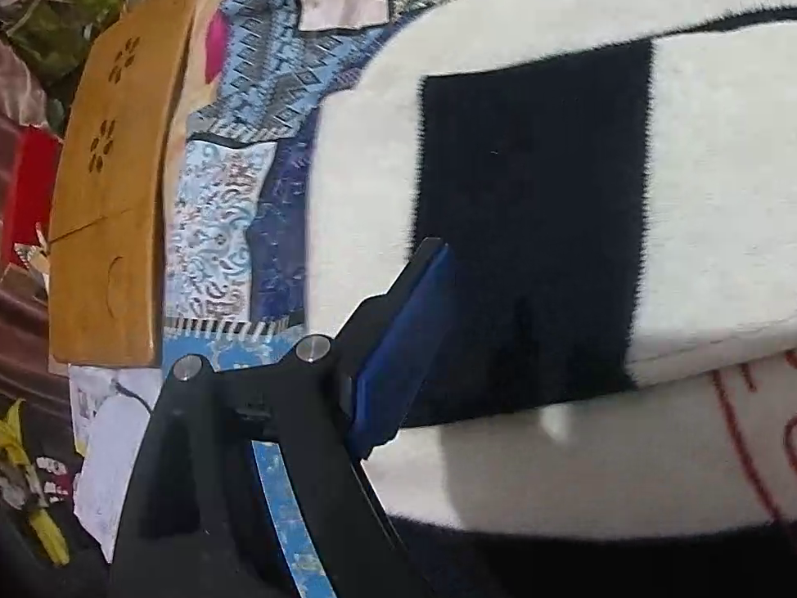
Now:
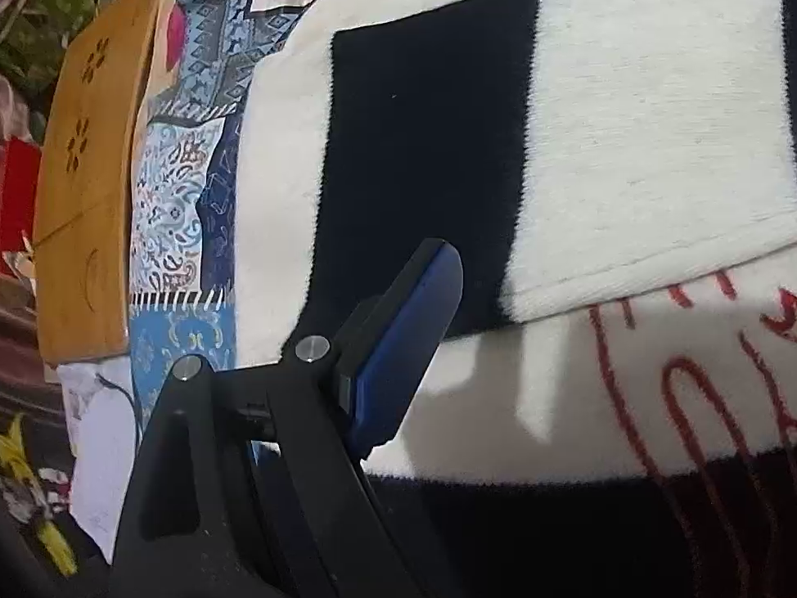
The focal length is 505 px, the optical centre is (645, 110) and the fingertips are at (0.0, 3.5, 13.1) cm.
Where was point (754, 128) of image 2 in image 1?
out of view
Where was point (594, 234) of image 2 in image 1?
[716, 302]
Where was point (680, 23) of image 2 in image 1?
[790, 96]
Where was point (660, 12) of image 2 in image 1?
[772, 85]
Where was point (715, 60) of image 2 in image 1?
out of view
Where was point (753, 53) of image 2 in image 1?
out of view
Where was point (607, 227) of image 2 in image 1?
[728, 296]
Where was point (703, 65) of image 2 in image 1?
out of view
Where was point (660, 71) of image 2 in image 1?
[773, 143]
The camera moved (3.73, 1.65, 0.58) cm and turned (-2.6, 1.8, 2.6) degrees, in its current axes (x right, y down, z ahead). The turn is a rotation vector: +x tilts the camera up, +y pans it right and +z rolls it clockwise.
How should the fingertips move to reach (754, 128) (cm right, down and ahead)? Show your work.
Match in image 1: out of view, so can't triangulate
Estimated depth ≈ 17.2 cm
Right of the camera = (x − centre x) × depth ÷ focal length = (754 − 645) × 17.2 ÷ 505 = 3.7 cm
Down from the camera = (y − centre y) × depth ÷ focal length = (128 − 110) × 17.2 ÷ 505 = 0.6 cm
Offset = (right, down, depth) − fingertips = (3.7, 0.6, 17.2) − (0.0, 3.5, 13.1) = (3.7, -2.9, 4.1) cm
Between the fingers? no
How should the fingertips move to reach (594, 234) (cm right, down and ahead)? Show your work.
Match in image 1: (716, 302)
Lens distortion: small
Corrected for the turn = (716, 302) rotated by (2.6, -1.8, -2.6) degrees = (707, 273)
Shift in x = 707 − 594 = 113 px
Pixels from centre = 707 − 645 = 62 px
Depth = (focal length × move right − pixels from centre × move ahead) ÷ shift = (505 × 3.73 − 62 × 0.58) ÷ 113 = (1883.65 − 35.96) ÷ 113 = 1847.69 ÷ 113 = 16.4 cm
Right of the camera = (x − centre x) × depth ÷ focal length = (594 − 645) × 16.4 ÷ 505 = -1.7 cm
Down from the camera = (y − centre y) × depth ÷ focal length = (234 − 110) × 16.4 ÷ 505 = 4.0 cm
Offset = (right, down, depth) − fingertips = (-1.7, 4.0, 16.4) − (0.0, 3.5, 13.1) = (-1.7, 0.5, 3.3) cm
Between the fingers? no
